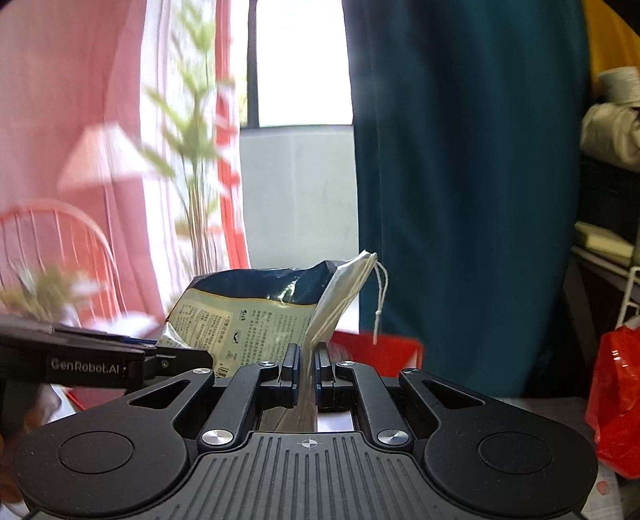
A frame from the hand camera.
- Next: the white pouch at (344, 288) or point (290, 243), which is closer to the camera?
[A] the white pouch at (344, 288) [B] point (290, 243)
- [A]
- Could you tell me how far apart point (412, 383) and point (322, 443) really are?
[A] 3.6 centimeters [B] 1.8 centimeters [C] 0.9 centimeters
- [A]
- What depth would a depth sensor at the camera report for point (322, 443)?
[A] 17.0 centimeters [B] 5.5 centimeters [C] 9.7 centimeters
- [B]
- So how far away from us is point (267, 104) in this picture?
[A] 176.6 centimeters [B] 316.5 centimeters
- [A]
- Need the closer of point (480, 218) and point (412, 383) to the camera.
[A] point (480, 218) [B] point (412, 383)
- [B]
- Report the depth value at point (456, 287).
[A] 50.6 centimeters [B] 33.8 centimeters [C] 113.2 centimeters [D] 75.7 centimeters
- [B]
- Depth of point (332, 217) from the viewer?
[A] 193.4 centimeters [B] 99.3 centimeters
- [A]
